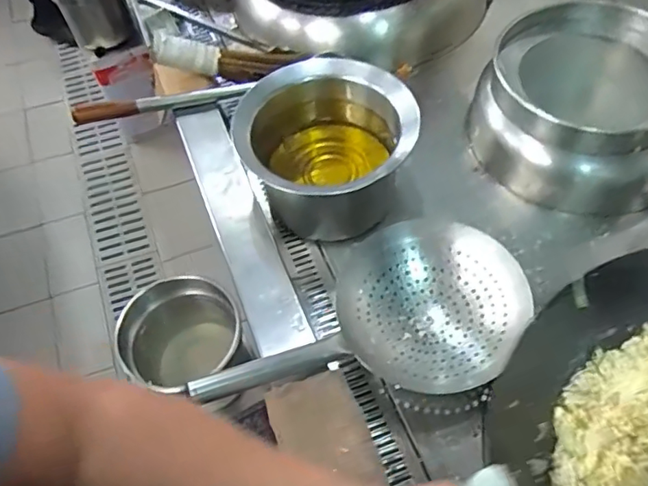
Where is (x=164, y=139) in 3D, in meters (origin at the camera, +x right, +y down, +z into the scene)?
(-0.550, -0.352, 1.900)

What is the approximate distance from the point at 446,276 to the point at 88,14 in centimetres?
138.3

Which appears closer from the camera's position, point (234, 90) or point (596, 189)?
point (596, 189)

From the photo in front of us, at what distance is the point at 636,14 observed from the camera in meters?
0.887

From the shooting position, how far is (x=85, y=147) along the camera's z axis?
1884 millimetres

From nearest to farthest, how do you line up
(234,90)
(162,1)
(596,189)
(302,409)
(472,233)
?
(302,409) → (472,233) → (596,189) → (234,90) → (162,1)

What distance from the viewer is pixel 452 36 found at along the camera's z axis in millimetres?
1087

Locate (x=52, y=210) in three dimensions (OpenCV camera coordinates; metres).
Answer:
(-0.880, -0.100, 1.764)

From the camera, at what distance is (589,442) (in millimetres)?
518

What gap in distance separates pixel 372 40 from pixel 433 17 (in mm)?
119

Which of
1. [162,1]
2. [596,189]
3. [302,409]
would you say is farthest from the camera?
[162,1]

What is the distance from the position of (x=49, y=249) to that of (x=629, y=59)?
5.263 ft

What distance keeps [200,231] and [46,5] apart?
1.252 metres

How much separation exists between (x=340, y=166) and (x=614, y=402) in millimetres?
524

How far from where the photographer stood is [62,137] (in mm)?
1931

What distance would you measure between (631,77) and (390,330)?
56.7 centimetres

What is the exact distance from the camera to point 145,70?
1764 millimetres

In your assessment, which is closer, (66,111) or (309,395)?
(309,395)

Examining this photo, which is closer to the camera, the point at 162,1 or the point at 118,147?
the point at 162,1

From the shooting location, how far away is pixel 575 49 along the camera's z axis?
0.922 metres

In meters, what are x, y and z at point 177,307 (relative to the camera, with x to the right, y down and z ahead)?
(-0.312, 0.139, 1.149)

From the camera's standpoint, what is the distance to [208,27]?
1.105 m

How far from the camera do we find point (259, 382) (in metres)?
0.646
